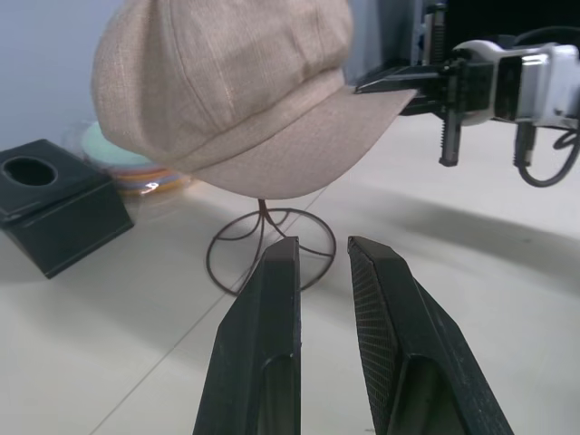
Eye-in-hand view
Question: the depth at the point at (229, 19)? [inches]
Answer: 8.5 inches

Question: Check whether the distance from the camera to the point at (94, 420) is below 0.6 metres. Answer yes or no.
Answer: Yes

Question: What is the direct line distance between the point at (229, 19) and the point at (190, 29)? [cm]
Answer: 2.4 centimetres

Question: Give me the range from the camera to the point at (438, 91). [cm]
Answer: 27.9 centimetres

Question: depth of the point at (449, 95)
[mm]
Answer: 275 millimetres

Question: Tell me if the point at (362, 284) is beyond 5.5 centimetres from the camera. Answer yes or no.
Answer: Yes

